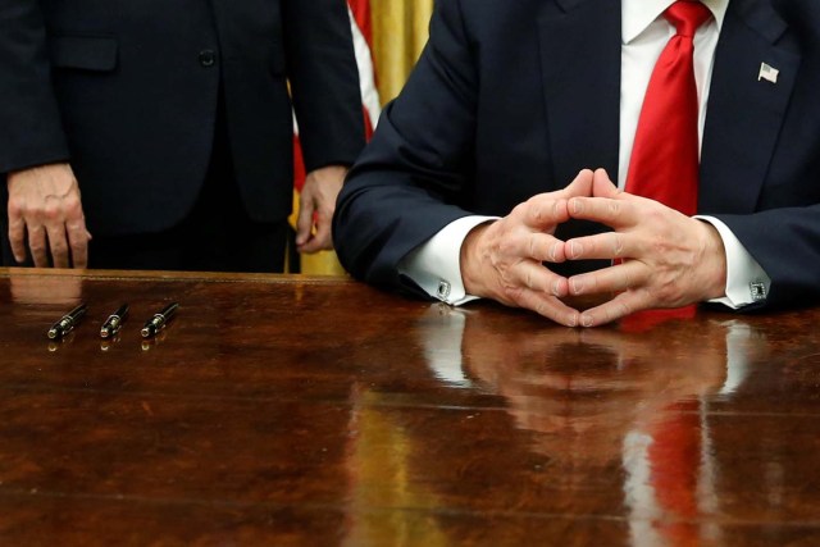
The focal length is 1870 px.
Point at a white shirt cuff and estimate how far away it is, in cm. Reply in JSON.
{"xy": [442, 261], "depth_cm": 165.1}
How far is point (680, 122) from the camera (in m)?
1.737
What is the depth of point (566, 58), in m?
1.801
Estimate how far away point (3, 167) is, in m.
1.934
